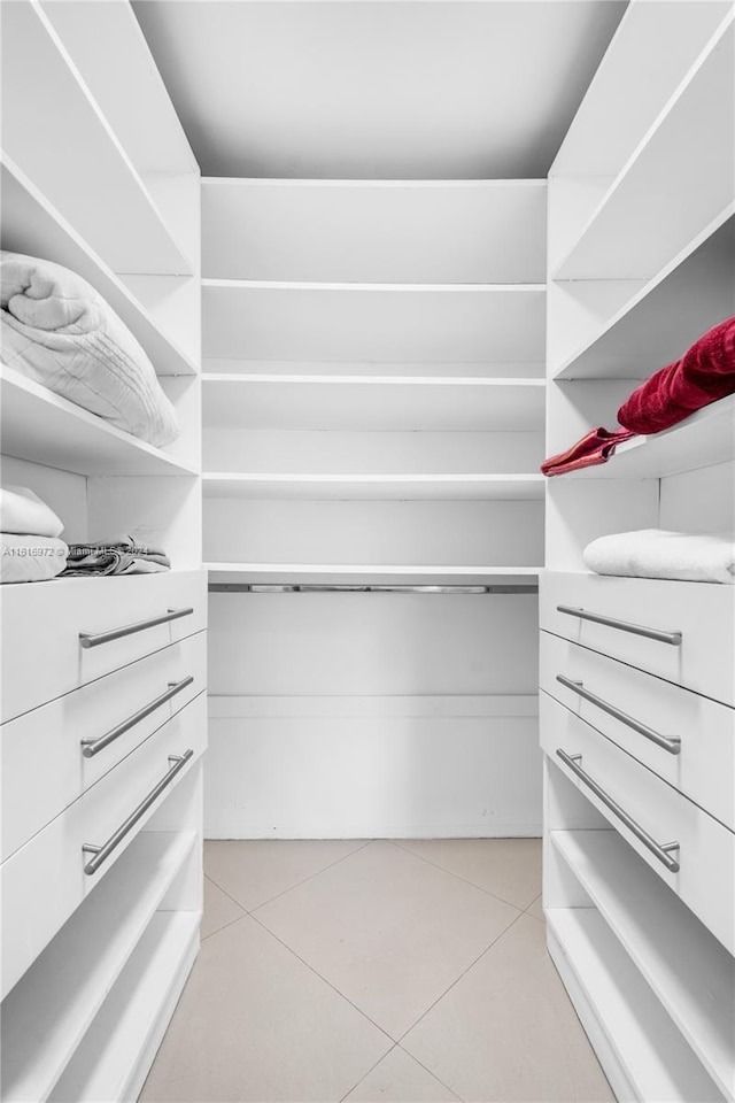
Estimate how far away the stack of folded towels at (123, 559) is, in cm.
97.8
